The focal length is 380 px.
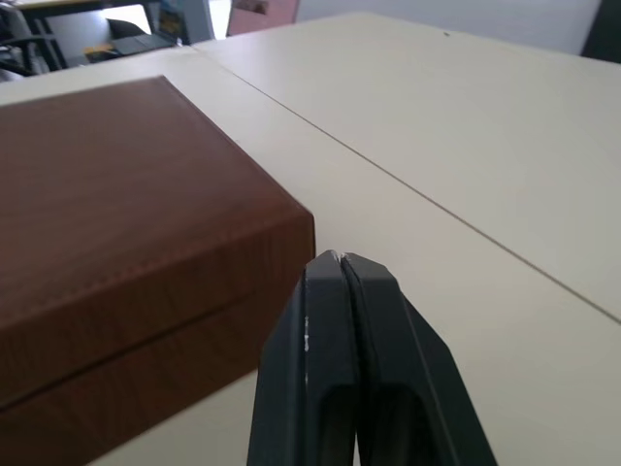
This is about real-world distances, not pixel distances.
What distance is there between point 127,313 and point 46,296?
23mm

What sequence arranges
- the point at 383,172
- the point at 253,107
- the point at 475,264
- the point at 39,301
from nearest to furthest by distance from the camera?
the point at 39,301 < the point at 475,264 < the point at 383,172 < the point at 253,107

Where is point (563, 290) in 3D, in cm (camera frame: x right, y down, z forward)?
(13.8, 3.1, 20.2)

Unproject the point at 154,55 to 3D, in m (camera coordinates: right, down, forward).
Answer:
(-0.274, -0.318, 0.670)

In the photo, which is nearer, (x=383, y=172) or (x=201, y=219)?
(x=201, y=219)

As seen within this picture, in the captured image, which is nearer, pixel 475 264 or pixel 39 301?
pixel 39 301

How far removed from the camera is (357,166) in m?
0.311

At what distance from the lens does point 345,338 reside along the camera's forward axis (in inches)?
2.44

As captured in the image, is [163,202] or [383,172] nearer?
[163,202]

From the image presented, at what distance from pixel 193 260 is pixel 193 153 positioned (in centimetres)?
7.8

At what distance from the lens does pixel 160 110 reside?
0.777 feet

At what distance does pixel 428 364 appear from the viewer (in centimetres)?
6.2

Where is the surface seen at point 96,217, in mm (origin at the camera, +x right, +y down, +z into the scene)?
(-79, -6, 140)

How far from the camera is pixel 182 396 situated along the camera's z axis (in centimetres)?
16.1

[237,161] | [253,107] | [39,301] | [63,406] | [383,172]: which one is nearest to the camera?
[39,301]

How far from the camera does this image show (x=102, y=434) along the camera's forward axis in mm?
148

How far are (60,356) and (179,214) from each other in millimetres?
59

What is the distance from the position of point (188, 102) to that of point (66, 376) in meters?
0.184

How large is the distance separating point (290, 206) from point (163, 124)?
0.119 meters

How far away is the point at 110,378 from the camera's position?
134mm

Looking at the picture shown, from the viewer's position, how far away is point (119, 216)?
0.459 ft

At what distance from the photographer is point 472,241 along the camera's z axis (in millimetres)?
236

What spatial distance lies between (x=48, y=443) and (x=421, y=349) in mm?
144
